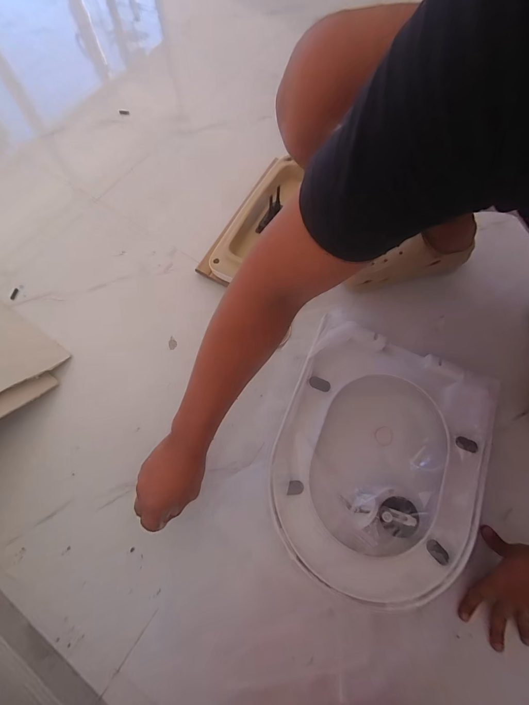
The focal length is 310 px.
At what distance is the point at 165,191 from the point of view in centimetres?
71.8

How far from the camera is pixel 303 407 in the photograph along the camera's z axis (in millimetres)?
528

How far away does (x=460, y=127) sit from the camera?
0.181 meters

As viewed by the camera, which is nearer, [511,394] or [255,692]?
[255,692]

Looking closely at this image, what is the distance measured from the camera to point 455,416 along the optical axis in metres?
0.530

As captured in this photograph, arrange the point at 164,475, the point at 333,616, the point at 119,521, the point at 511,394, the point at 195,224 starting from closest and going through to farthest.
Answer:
the point at 164,475 → the point at 333,616 → the point at 119,521 → the point at 511,394 → the point at 195,224

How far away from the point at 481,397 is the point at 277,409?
1.146 ft

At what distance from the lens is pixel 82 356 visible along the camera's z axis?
1.887 feet

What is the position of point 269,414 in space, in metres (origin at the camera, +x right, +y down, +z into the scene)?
(0.009, 0.110, 0.555)

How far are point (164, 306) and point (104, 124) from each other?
0.518 metres

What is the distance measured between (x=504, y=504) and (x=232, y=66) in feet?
5.245

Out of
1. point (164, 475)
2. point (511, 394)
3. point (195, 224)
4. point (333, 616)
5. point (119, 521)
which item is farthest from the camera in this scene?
point (195, 224)

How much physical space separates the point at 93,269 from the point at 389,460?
670mm

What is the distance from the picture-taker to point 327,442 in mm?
542

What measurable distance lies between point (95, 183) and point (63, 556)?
72.4 cm

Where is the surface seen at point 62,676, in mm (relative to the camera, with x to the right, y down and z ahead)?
(-268, 429, 416)

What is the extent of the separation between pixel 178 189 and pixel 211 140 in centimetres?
16.6

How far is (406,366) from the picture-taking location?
0.573 meters

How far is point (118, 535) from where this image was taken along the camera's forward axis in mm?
488

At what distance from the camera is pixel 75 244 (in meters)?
0.656

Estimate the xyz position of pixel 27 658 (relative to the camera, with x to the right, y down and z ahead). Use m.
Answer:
(-0.306, 0.396, 0.406)

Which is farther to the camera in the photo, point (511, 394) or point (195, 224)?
point (195, 224)

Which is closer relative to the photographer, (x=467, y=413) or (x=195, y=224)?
(x=467, y=413)
